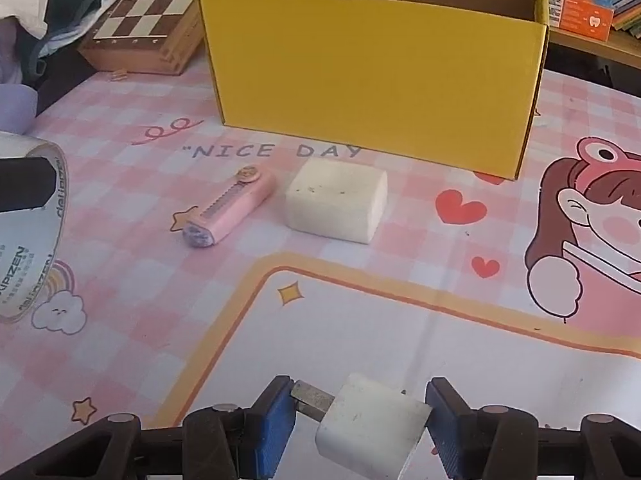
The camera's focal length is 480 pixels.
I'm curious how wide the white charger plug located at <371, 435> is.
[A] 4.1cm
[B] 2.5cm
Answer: B
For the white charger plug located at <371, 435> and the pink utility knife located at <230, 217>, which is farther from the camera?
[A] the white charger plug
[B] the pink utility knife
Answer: B
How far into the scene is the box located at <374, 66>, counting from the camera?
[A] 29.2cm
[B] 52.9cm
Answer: A
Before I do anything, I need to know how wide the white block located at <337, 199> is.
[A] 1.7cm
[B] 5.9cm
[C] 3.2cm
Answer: B
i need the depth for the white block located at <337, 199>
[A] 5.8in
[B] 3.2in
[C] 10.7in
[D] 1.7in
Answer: C
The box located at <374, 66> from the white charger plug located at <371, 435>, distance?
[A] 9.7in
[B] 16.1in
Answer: A
